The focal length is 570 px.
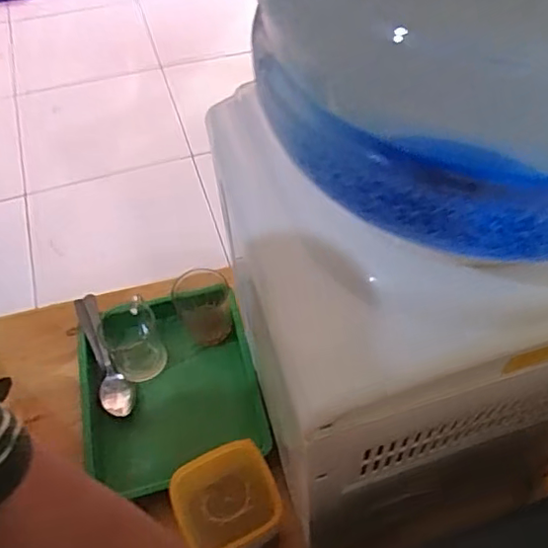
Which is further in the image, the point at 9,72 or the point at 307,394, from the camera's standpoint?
the point at 9,72

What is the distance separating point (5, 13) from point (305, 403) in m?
1.723

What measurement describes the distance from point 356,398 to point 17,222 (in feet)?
3.852

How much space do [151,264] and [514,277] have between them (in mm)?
1064

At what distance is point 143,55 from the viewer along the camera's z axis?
1652mm

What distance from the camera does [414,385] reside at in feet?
1.015

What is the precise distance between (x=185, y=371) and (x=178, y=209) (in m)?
0.615

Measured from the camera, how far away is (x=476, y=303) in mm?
320

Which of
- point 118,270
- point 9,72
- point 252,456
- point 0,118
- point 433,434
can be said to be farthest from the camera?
point 9,72

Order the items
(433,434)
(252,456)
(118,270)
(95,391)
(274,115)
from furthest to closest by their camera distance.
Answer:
(118,270) → (95,391) → (252,456) → (433,434) → (274,115)

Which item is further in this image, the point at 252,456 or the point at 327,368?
the point at 252,456

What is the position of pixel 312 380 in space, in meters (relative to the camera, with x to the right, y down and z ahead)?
(0.023, 0.061, 0.324)

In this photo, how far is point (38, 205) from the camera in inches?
51.46

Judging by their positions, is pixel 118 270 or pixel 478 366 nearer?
pixel 478 366

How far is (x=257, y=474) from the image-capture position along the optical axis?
0.582 m

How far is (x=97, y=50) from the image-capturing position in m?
1.641

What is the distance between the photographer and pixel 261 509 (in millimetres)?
564

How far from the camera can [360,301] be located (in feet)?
1.099

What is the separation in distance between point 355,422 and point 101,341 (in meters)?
0.529

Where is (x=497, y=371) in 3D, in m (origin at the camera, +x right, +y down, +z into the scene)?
(0.133, 0.058, 0.324)

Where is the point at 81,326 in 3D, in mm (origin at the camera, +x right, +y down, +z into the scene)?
(-248, 69, 788)

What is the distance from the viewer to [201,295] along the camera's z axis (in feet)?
2.577

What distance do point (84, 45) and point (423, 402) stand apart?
5.316 ft
